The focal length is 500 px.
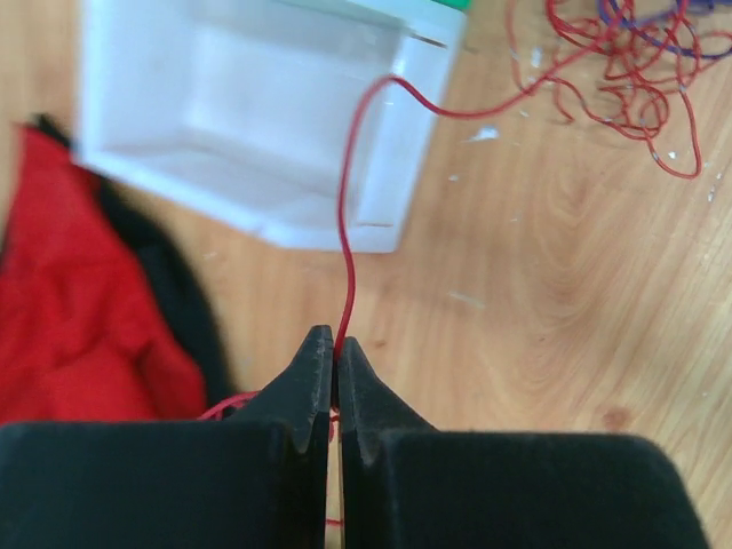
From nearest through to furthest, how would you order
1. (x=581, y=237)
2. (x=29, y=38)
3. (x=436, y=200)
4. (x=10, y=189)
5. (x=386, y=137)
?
(x=386, y=137)
(x=581, y=237)
(x=436, y=200)
(x=29, y=38)
(x=10, y=189)

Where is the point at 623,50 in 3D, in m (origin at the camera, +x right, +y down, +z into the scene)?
(0.119, -0.103, 0.234)

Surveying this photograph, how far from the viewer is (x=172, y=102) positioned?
0.31 metres

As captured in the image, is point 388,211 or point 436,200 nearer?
point 388,211

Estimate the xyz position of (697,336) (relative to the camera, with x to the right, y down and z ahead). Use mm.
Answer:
(166, 31, 256)

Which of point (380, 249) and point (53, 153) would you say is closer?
point (380, 249)

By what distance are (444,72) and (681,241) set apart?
5.55 inches

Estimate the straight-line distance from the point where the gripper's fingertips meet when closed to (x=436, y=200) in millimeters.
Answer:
157

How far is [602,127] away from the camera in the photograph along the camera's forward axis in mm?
245

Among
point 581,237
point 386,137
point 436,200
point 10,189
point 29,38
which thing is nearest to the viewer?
point 386,137

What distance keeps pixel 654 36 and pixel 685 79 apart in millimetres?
24

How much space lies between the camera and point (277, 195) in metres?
0.28

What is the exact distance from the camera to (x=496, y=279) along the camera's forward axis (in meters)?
0.28

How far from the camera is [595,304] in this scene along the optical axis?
0.883 feet

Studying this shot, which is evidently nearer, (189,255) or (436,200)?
(436,200)

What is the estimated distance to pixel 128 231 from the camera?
0.35 meters

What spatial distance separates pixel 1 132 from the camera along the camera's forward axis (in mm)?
403

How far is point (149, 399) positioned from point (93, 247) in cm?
11.8

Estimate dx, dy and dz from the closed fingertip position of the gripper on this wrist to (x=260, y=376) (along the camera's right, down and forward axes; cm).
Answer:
(-7.1, 5.8, 22.1)

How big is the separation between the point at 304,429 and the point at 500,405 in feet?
0.83

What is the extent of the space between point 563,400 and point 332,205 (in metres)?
0.17

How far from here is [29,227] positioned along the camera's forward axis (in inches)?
15.84

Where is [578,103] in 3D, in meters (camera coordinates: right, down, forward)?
(0.103, -0.083, 0.246)

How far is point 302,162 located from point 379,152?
0.08 metres

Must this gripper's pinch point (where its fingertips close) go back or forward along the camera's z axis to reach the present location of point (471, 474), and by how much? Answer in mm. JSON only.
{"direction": "back", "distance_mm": 116}

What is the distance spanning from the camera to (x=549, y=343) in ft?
0.93

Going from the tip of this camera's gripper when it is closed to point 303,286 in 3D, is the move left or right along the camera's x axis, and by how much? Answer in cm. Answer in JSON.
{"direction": "left", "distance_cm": 3.3}
